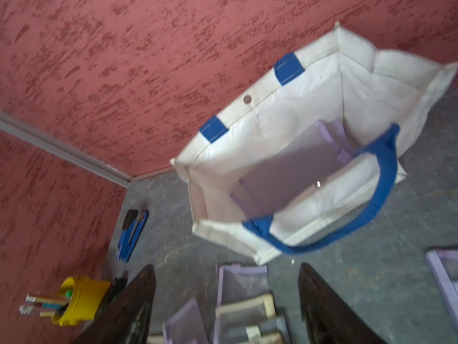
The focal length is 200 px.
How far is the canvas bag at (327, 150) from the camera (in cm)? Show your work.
Physical size ≈ 24.2 cm
Edges: (264, 76), (378, 210)
Apparent size = √((378 - 264)² + (210 - 76)²) = 176 px
Distance = focal length × physical size / apparent size = 200 × 24.2 / 176 = 27.5 cm
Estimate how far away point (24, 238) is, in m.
0.581
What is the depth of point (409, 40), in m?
0.325
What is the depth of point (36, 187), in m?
0.629
